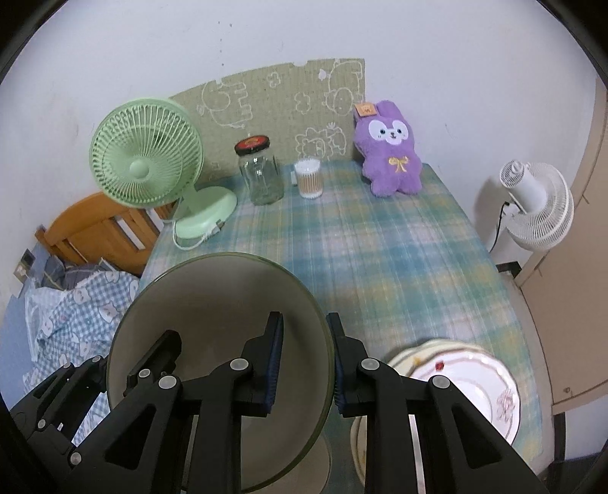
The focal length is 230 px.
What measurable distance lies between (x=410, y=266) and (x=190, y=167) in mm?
398

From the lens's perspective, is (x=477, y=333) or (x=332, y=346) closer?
(x=332, y=346)

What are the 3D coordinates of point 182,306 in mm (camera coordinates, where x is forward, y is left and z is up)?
(133, 76, -30)

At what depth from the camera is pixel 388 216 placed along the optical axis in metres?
0.43

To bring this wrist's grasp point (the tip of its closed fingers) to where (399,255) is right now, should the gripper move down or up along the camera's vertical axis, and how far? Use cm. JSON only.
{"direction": "up", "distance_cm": 4.4}

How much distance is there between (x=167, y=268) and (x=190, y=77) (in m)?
0.43

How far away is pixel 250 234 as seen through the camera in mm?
446

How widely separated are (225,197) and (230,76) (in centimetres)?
28.7

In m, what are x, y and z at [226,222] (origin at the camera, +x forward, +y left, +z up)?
(0.482, 0.163, 0.082)

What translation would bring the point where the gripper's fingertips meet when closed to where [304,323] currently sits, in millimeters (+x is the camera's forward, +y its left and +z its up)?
(-24, 0, 7)

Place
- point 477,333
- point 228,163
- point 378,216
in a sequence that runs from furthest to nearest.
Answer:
point 228,163, point 378,216, point 477,333

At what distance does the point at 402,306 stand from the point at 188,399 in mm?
310

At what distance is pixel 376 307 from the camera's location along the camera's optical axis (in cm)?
31.7

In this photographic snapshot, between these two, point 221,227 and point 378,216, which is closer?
point 378,216

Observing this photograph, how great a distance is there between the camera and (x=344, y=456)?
19.9cm

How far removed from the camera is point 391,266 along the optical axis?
35.4 cm

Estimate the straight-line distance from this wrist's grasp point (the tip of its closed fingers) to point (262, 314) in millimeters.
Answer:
25

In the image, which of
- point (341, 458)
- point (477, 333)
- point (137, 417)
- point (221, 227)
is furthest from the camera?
point (221, 227)

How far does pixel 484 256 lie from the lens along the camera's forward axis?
1.092 ft

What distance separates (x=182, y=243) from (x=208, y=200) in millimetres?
122

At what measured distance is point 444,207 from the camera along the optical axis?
0.42 m

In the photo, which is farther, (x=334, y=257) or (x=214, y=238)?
(x=214, y=238)

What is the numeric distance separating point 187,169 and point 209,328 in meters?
0.31

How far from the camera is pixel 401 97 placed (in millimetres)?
412

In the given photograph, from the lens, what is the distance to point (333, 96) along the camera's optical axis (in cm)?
42.4

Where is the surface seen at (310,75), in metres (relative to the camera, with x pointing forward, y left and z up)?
(0.384, -0.017, 0.394)

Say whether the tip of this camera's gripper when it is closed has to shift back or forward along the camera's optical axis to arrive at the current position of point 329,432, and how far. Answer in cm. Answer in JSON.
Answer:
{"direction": "forward", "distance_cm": 9.3}
